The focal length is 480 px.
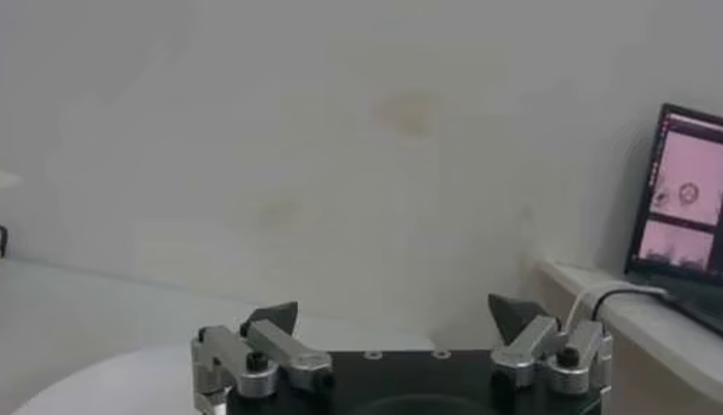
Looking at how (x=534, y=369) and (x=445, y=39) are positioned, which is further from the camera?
(x=445, y=39)

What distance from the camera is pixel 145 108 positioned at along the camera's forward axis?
0.65 meters

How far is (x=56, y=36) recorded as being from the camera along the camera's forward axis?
631 millimetres

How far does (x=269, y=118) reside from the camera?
2.135 feet

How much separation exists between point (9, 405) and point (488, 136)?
1.970 ft

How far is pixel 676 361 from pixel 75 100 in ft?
2.47

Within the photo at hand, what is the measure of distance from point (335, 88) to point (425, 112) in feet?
0.42

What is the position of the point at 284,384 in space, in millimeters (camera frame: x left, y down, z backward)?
(24, 56, -151)

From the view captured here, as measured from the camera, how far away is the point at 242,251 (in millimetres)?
691

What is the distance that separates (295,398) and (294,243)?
55.2 cm

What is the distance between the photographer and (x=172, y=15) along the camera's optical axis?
623 mm

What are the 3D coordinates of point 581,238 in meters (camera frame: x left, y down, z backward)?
(-0.330, 0.046, -0.699)

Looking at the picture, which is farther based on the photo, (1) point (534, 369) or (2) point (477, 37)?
(2) point (477, 37)

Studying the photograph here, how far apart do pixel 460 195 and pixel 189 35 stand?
16.88 inches

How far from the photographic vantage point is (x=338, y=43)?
2.072 feet

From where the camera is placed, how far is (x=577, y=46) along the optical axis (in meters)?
0.64

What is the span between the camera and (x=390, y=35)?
630 millimetres

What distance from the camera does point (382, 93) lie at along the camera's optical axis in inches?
25.46

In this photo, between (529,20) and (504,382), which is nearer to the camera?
(504,382)

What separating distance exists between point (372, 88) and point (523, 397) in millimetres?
548

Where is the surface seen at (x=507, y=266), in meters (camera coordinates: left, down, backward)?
(-0.219, 0.089, -0.706)
